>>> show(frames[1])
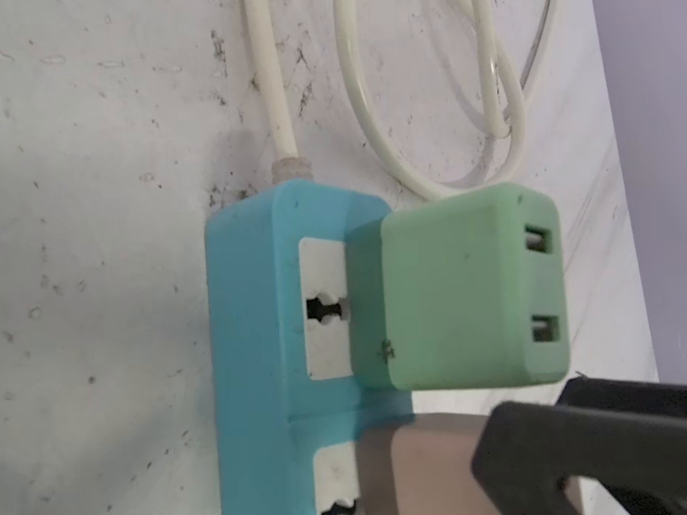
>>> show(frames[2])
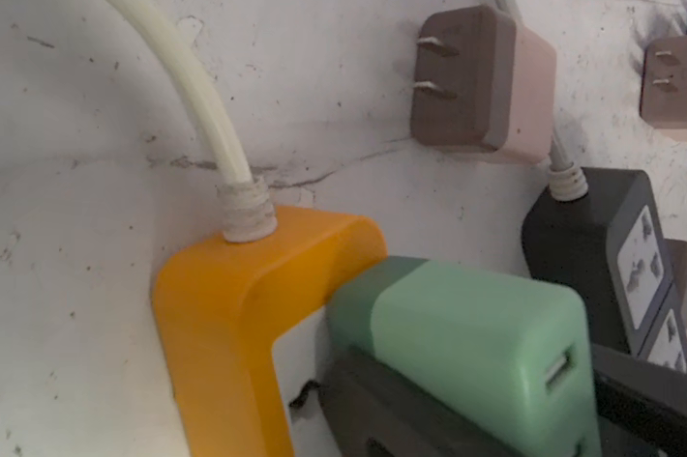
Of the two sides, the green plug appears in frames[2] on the right.
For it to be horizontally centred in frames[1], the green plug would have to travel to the left.
